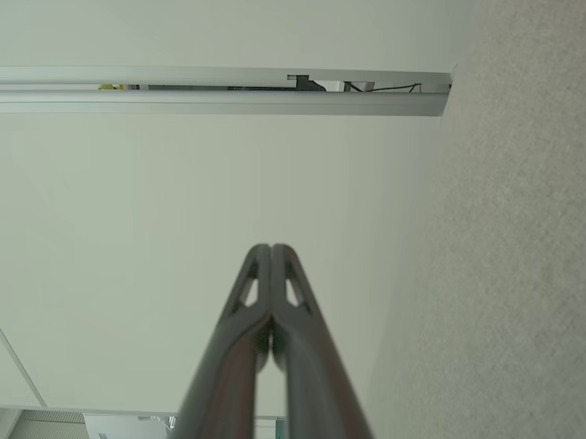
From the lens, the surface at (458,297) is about 29.5 centimetres away.
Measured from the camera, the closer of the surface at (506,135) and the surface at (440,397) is the surface at (506,135).
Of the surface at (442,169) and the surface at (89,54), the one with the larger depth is the surface at (89,54).
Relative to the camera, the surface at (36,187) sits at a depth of 76.2 centimetres.
